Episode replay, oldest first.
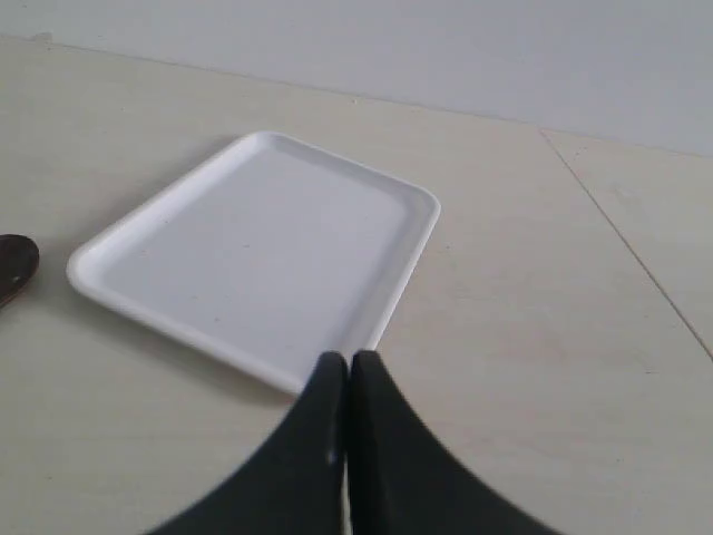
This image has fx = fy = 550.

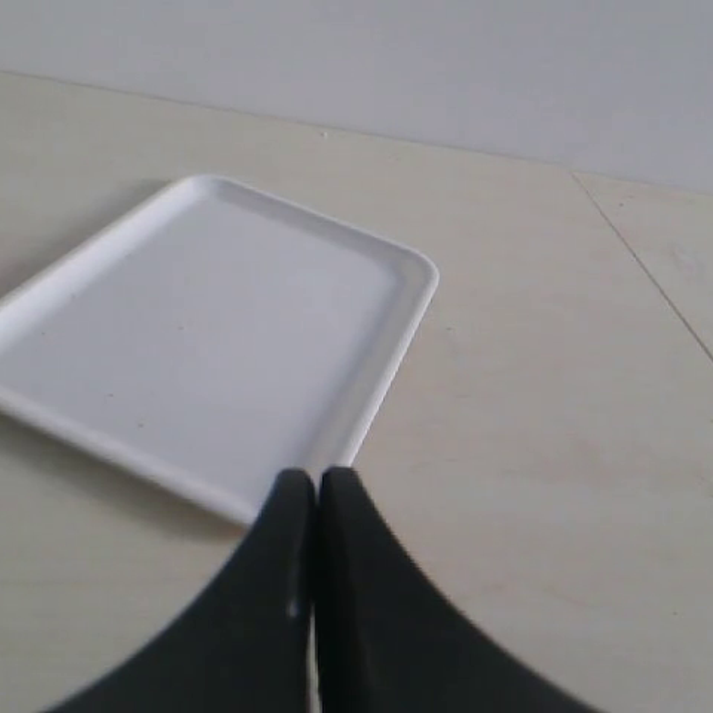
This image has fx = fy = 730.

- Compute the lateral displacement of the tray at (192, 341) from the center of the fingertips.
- Left: 0.067 metres
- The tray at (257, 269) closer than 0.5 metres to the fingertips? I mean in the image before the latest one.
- Yes
